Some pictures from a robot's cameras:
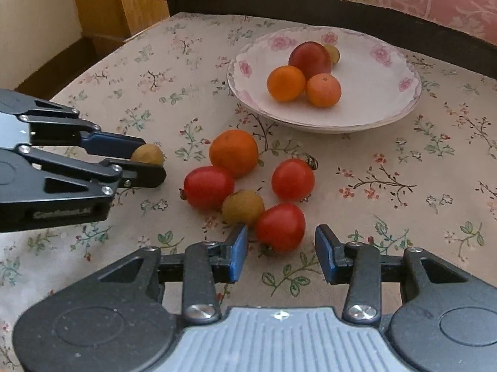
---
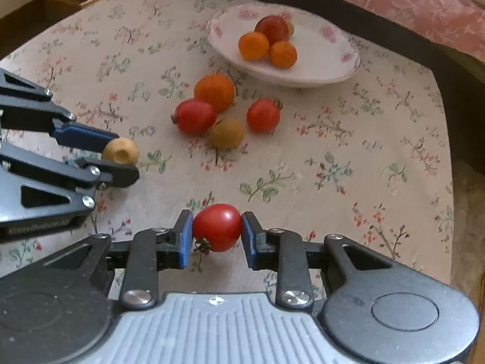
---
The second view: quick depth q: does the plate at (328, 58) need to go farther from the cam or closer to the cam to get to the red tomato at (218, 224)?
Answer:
Closer.
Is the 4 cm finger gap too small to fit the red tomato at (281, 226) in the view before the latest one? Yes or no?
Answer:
No.
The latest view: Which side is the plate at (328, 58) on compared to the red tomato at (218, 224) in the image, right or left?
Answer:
Right.
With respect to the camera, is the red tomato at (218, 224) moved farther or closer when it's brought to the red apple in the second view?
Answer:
Farther.
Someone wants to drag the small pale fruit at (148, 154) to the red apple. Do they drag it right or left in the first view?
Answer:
Right.
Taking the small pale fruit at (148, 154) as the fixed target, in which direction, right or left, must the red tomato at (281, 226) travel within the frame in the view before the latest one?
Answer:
Left.
